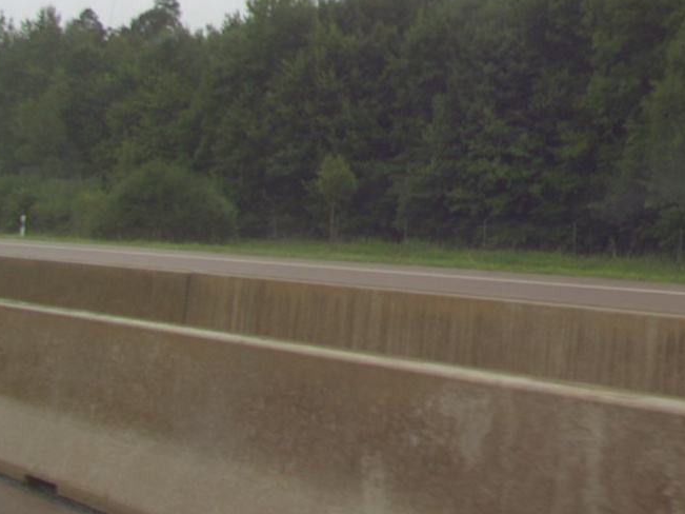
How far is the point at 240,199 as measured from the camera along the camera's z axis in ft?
226

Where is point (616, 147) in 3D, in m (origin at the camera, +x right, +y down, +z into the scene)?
(13.09, -5.00, 48.86)

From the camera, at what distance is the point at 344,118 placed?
62544 millimetres

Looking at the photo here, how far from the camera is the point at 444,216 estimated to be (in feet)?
182

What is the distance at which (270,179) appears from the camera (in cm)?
6710

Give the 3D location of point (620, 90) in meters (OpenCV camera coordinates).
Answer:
(13.10, -7.58, 47.93)

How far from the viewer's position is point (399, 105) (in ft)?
200

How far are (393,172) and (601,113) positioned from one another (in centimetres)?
1518

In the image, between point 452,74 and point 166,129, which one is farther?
point 166,129

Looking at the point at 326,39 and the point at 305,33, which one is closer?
the point at 326,39

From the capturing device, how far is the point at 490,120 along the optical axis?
2036 inches

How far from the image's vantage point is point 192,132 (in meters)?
77.4

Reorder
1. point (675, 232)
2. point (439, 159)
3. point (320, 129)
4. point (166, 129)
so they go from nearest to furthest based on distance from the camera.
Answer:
point (675, 232)
point (439, 159)
point (320, 129)
point (166, 129)

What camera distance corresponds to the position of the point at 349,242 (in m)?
62.2

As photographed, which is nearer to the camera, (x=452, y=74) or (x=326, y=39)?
(x=452, y=74)

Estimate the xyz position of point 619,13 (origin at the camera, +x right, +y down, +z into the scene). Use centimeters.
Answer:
(1288, -1097, 4708)

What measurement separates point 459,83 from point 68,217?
23.0 m

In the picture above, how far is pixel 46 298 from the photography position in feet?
33.9

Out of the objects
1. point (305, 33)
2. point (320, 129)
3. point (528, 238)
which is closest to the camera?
point (528, 238)

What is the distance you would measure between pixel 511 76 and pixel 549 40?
2742 millimetres

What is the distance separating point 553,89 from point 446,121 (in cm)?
692

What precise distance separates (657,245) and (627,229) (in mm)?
3079

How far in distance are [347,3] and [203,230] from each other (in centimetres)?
2140
